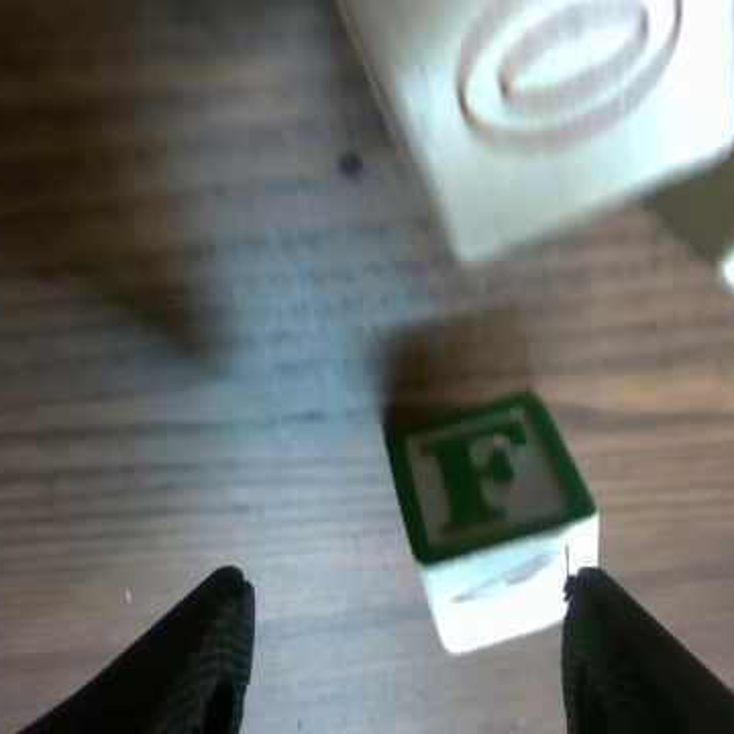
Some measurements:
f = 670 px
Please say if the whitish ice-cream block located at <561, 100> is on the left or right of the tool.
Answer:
Right
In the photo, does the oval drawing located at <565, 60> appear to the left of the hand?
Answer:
No
